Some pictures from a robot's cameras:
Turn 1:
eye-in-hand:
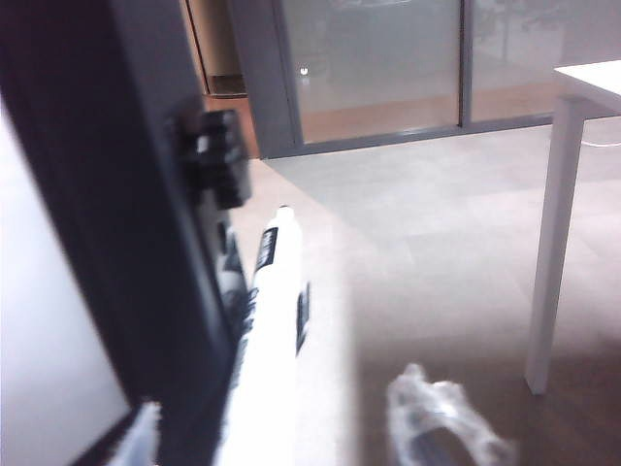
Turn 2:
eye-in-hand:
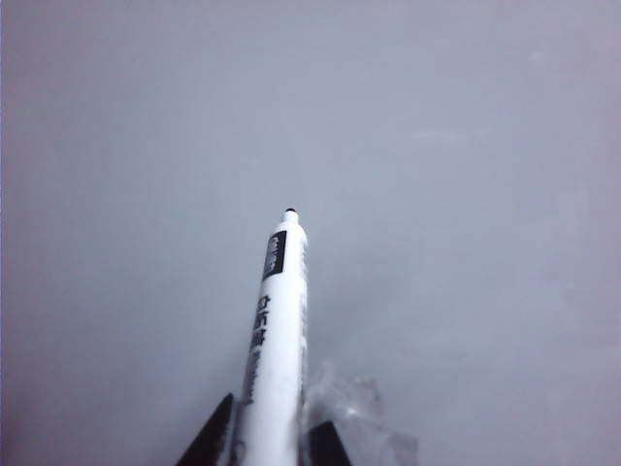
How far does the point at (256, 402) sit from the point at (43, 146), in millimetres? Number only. 321
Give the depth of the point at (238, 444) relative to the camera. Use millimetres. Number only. 81
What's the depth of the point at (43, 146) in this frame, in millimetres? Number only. 328
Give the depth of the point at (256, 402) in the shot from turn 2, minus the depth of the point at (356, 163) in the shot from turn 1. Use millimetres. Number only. -2466
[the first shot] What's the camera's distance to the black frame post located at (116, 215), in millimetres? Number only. 91
